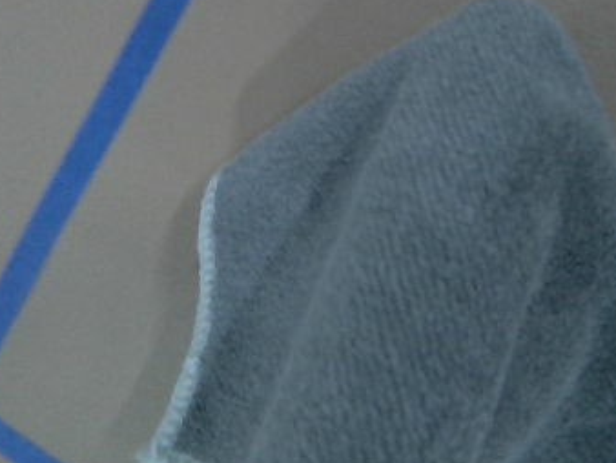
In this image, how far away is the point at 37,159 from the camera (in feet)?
0.777

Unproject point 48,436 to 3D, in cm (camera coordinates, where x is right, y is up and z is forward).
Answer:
(-7.8, -6.1, 25.8)

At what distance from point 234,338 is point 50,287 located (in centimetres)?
6.0

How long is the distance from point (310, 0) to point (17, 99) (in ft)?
0.289

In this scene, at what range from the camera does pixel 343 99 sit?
211 mm

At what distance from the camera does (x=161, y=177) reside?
0.231 m

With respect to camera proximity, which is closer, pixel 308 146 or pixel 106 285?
pixel 308 146

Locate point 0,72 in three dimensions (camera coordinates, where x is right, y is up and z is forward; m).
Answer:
(-0.086, 0.045, 0.232)

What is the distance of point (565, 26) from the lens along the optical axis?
20.1 cm

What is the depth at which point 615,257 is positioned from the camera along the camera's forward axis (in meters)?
0.207

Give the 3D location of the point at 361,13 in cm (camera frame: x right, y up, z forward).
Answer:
(1.4, 5.5, 20.9)

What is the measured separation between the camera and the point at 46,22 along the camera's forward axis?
0.741 ft

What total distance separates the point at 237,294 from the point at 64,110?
2.78 inches

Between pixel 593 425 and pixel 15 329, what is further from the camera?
pixel 15 329

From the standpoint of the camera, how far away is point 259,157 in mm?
220

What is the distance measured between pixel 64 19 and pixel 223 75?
4.7 centimetres

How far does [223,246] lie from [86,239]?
0.043 metres

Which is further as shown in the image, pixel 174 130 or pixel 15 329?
pixel 15 329

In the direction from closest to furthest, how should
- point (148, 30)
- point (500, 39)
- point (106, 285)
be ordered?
point (500, 39) → point (148, 30) → point (106, 285)

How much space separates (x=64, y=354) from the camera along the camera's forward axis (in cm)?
25.0

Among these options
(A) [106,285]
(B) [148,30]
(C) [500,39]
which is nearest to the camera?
(C) [500,39]

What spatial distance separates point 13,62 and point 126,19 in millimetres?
36

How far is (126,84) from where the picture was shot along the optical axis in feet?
0.742
